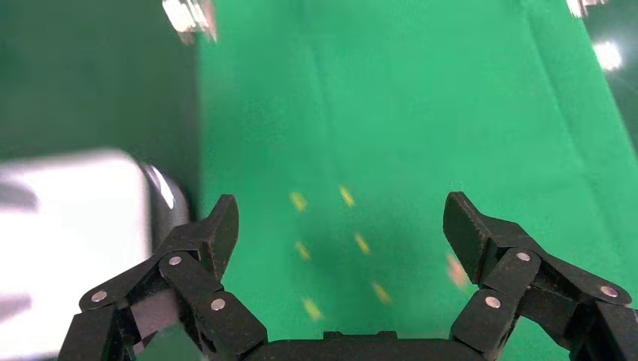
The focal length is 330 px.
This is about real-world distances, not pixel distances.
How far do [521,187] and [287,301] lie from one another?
0.31m

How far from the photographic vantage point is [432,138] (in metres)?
0.41

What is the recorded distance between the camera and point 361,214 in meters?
0.40

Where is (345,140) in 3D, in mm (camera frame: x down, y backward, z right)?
(-55, -415, 31)

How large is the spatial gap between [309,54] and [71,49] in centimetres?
34.7

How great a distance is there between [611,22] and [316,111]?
1.350 ft

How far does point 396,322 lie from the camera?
0.37 m

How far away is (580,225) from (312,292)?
0.32 metres

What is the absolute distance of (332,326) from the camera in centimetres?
37.1

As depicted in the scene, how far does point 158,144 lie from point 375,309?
1.128ft

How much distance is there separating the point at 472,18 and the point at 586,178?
0.25 metres

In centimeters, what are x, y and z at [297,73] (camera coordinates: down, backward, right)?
(-14.8, -43.7, -3.2)

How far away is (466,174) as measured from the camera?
1.309ft

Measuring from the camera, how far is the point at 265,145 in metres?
0.42

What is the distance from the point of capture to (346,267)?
0.38 m

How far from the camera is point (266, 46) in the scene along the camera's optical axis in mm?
447

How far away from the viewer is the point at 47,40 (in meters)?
0.47

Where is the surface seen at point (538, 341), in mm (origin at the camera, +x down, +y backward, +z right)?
(174, -359, 240)
